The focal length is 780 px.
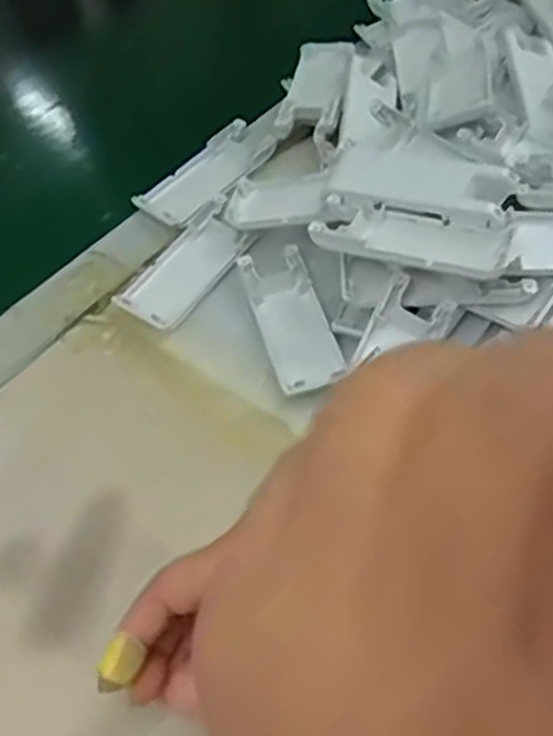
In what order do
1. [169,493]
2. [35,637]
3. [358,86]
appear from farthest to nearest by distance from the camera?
[358,86] > [169,493] > [35,637]

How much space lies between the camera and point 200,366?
0.448 m

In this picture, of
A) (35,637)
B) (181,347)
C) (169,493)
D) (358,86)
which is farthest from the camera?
(358,86)

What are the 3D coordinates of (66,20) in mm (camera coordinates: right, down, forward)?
(-295, -490, 1136)

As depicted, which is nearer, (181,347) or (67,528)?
(67,528)

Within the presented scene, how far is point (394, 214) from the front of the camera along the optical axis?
432 millimetres

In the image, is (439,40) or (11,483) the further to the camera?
(439,40)

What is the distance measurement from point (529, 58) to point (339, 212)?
183mm

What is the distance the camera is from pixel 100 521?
0.406 metres

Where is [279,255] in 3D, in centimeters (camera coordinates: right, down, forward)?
(0.2, -6.8, 48.0)

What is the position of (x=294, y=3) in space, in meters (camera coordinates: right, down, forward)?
(0.035, -0.688, 1.510)

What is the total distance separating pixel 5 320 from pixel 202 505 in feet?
0.565

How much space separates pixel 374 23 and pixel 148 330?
32.2 centimetres

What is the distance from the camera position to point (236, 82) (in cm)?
165.2

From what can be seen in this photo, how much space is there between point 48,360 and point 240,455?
0.132 meters

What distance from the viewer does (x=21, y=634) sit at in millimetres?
373

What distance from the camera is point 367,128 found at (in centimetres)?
48.8

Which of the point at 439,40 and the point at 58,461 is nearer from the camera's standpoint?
the point at 58,461

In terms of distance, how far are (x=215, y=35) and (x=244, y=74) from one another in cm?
10.5

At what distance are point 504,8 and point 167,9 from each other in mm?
1047

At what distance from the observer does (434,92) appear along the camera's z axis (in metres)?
0.500

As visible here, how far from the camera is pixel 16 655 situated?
36.8 cm

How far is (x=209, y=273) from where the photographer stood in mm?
475
